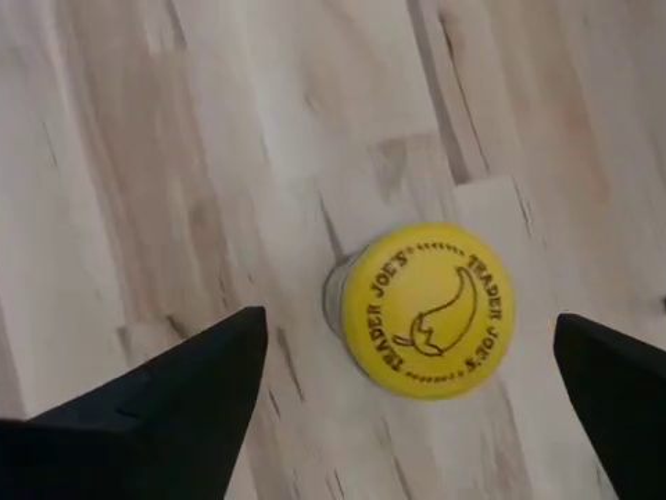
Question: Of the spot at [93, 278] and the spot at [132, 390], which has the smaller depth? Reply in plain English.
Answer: The spot at [132, 390].

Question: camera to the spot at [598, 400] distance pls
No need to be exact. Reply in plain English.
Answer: About 8 cm.

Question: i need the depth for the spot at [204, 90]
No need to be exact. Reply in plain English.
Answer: About 23 cm.

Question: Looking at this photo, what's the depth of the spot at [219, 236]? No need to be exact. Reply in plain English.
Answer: 23 cm from the camera.

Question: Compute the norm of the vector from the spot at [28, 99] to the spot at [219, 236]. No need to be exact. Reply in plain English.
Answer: Straight line: 11 cm.

